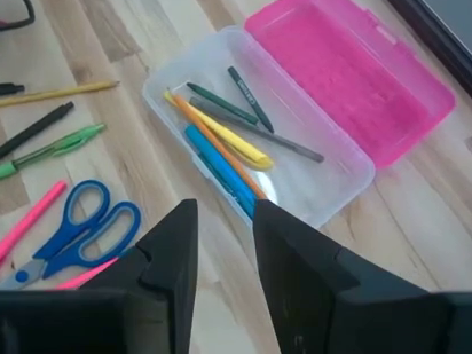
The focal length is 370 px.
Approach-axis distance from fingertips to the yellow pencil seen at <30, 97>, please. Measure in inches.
about 11.7 in

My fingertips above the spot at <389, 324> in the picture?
yes

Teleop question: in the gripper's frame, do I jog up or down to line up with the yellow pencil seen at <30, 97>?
down

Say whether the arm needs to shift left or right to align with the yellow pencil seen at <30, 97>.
left

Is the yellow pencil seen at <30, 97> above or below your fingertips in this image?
above

